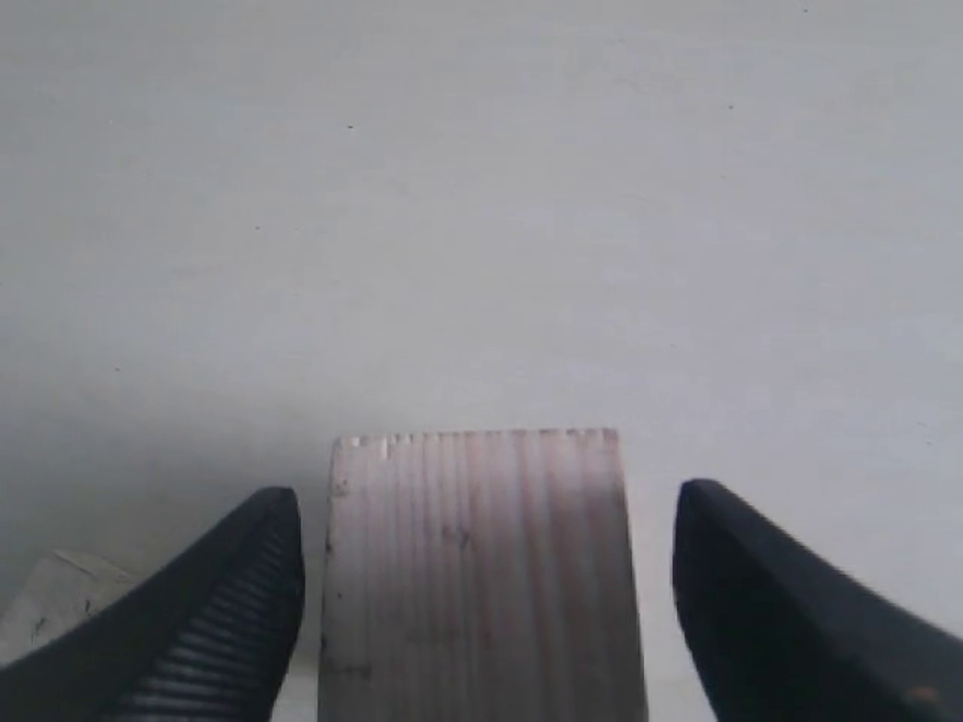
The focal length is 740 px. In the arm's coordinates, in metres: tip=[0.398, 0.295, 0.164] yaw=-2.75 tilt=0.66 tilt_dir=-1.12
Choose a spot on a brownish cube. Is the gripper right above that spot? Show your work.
Brownish cube: pixel (474, 579)
Going straight down, the gripper lands at: (488, 540)
Gap right in the image ≈ -0.001 m
Gap up in the image ≈ -0.006 m
Image right, in the arm's axes = (cos(yaw), sin(yaw)) = (cos(-2.75), sin(-2.75)) = (-0.924, -0.382)
Image up, in the arm's axes = (-sin(yaw), cos(yaw)) = (0.382, -0.924)
Move = gap right × image right + gap up × image up = -0.001 × (-0.924, -0.382) + (-0.006) × (0.382, -0.924) = (-0.001, 0.006) m
Target = tip + move = (0.398, 0.295) + (-0.001, 0.006) = (0.397, 0.301) m
Distance to move = √((-0.001)² + 0.006²) = 0.006 m
Lined up (within 0.02 m)? 0.006 < 0.02, so yes
